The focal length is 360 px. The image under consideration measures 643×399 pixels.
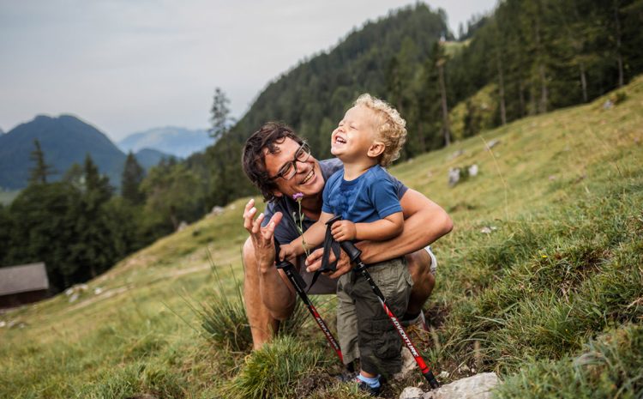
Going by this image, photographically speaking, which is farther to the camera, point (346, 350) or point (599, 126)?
point (599, 126)

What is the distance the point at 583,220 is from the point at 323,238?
2.39m

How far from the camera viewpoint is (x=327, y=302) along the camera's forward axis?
13.6ft

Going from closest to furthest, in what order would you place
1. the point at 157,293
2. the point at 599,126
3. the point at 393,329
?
1. the point at 393,329
2. the point at 599,126
3. the point at 157,293

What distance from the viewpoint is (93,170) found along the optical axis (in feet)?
225

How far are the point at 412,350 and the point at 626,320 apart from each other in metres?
1.27

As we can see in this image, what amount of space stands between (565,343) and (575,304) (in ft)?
0.89

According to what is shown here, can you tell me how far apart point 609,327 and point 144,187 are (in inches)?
3076

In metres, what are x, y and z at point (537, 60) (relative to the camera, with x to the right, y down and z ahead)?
(24.17, -15.57, 40.03)

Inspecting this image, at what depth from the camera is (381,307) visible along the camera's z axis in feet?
8.80

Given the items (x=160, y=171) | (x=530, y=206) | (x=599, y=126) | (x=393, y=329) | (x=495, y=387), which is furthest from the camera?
(x=160, y=171)

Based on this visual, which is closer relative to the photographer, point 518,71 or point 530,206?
point 530,206

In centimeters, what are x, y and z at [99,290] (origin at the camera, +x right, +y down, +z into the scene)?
(-1567, 640, 2516)

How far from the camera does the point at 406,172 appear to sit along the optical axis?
31.3m

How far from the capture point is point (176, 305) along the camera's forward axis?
8.97 m

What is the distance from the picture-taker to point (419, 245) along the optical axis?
8.92 ft

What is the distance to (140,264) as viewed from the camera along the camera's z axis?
3006 centimetres

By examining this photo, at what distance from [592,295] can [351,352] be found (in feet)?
5.74

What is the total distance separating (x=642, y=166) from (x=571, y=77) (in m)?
47.6

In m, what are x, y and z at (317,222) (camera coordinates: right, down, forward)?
(-0.03, 0.21, 3.17)

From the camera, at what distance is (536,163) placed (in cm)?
1297

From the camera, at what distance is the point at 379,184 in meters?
2.57

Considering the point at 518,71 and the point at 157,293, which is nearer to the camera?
the point at 157,293
